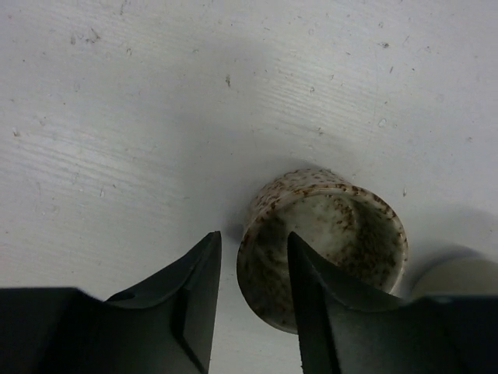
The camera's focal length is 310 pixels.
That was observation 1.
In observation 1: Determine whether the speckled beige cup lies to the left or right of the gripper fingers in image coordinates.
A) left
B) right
B
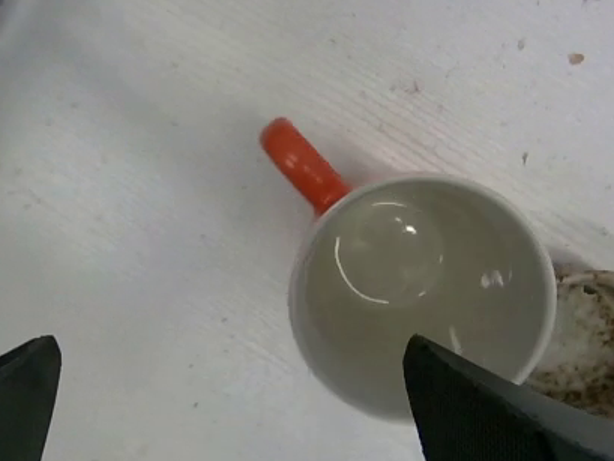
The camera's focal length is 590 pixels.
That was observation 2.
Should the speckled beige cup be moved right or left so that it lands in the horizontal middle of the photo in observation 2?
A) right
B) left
B
